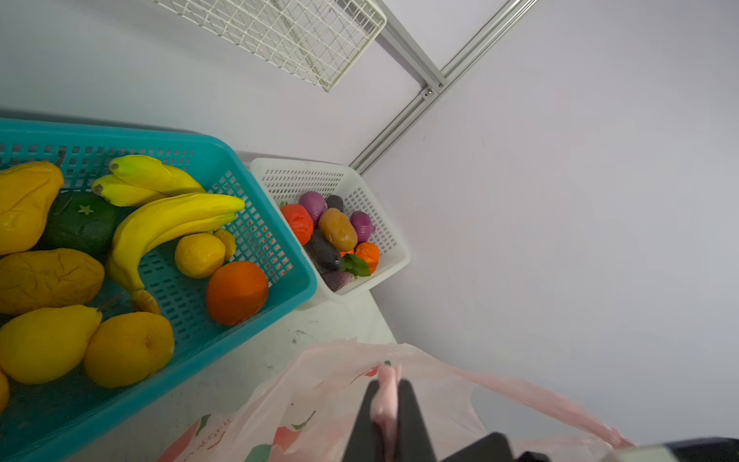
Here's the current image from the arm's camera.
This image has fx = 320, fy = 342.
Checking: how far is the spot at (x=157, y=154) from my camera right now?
I'd estimate 0.425 m.

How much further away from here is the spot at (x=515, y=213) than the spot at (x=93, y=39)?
0.304 m farther.

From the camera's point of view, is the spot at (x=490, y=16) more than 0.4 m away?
yes

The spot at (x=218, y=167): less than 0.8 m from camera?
yes

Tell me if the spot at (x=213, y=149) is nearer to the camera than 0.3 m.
no

